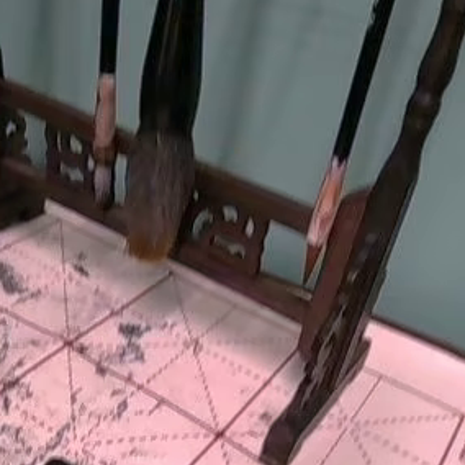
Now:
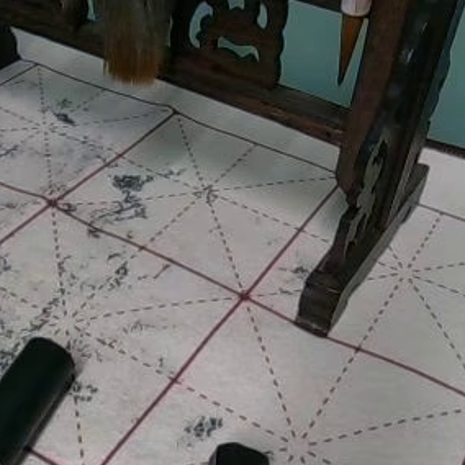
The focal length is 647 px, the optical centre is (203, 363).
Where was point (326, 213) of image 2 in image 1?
[288, 370]
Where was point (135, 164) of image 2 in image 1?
[137, 314]
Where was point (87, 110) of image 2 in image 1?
[99, 264]
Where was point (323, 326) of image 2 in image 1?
[281, 464]
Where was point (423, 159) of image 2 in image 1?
[367, 333]
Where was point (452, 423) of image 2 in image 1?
out of view
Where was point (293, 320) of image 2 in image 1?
[258, 456]
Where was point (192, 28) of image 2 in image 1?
[195, 227]
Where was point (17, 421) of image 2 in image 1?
out of view
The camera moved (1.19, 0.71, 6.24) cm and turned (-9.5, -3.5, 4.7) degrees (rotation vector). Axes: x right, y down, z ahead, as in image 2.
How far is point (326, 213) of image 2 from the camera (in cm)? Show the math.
Same point in image 1: (288, 370)
Lens distortion: small
Corrected for the turn = (288, 370) rotated by (9.5, 3.5, -4.7) degrees = (326, 253)
Disparity in y = 253 - 213 = 40 px
Pixels from centre = 253 - 363 = -110 px
Depth = (focal length * move down - pixels from centre * move ahead) / disparity = (647 * 0.71 - (-110) * 6.24) / 40 = (459.37 - (-686.4)) / 40 = 1145.77 / 40 = 28.6 cm
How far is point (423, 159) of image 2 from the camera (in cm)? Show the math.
Same point in image 1: (367, 333)
Lens distortion: small
Corrected for the turn = (367, 333) rotated by (9.5, 3.5, -4.7) degrees = (407, 206)
Disparity in y = 206 - 159 = 47 px
Pixels from centre = 206 - 363 = -157 px
Depth = (focal length * move down - pixels from centre * move ahead) / disparity = (647 * 0.71 - (-157) * 6.24) / 47 = (459.37 - (-979.68)) / 47 = 1439.05 / 47 = 30.6 cm
